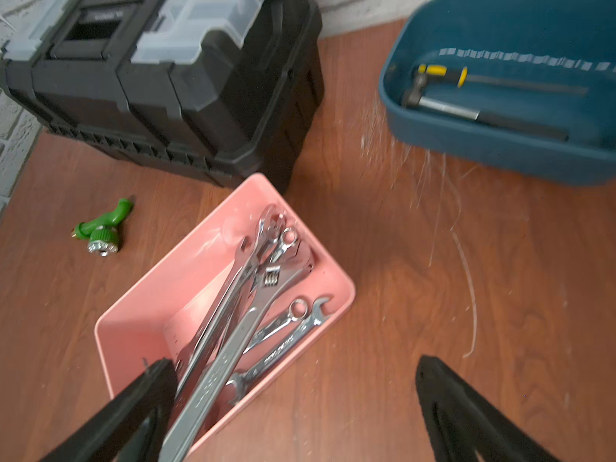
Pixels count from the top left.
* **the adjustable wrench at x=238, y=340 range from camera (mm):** 248
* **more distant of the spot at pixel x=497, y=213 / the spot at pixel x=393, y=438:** spot at pixel x=497, y=213
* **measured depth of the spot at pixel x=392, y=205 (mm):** 305
